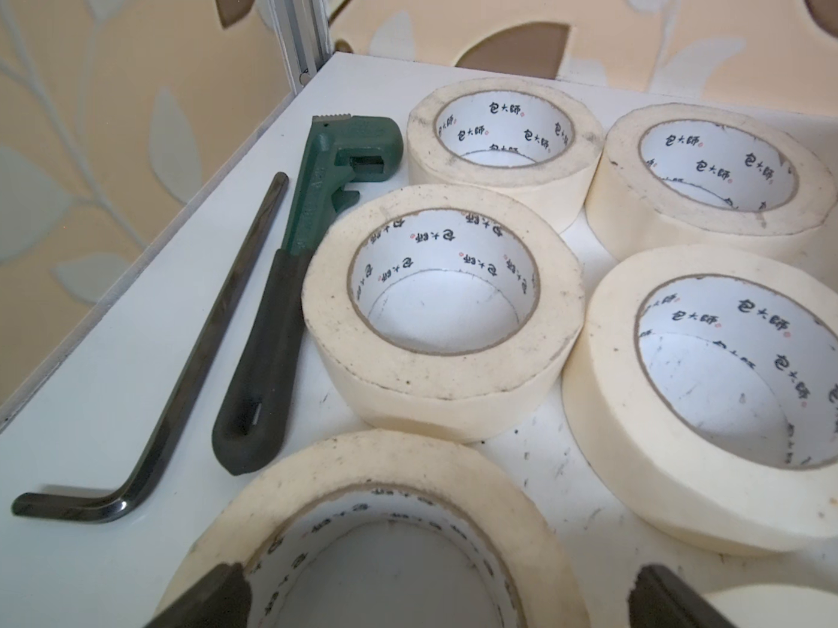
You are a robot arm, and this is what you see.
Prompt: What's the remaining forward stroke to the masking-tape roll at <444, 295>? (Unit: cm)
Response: About 14.1 cm

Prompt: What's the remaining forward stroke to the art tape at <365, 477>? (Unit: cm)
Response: About 3.3 cm

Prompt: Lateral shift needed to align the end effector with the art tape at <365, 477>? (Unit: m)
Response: 0.024 m left

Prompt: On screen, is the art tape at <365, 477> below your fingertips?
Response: No

